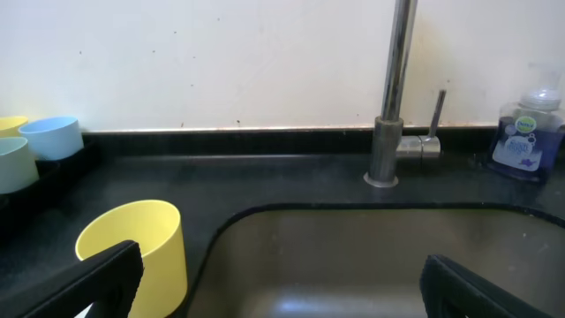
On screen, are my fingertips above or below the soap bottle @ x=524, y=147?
below
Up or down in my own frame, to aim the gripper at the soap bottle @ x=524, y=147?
down
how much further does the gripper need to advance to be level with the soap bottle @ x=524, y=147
about 28.8 cm
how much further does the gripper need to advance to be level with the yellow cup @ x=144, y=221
about 13.8 cm
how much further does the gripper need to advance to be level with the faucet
about 26.9 cm
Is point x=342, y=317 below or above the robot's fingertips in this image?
below
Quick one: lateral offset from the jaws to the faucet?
right: 13.9 cm
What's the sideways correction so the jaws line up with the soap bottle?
right: 32.5 cm
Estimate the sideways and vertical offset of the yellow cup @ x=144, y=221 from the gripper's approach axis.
left: 13.0 cm, down: 9.9 cm
